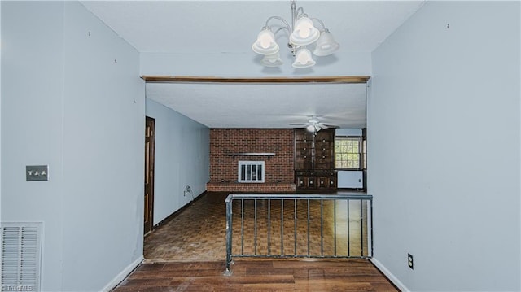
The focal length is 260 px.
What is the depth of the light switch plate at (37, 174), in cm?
171.3
